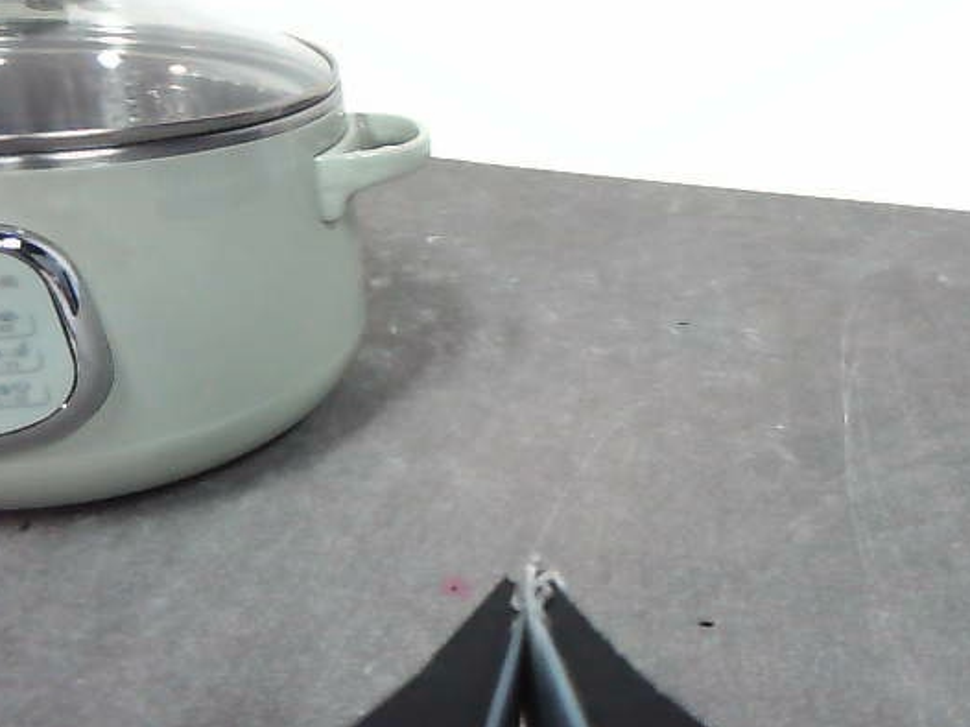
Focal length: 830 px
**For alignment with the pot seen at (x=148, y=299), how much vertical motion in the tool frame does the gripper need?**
0.6 inches up in the tool frame.

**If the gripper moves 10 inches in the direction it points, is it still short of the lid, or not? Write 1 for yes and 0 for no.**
1

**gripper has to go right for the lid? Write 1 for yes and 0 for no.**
0

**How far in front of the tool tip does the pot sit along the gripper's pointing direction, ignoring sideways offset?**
6.2 inches in the pointing direction.

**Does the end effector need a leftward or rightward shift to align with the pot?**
Confirmed: left.

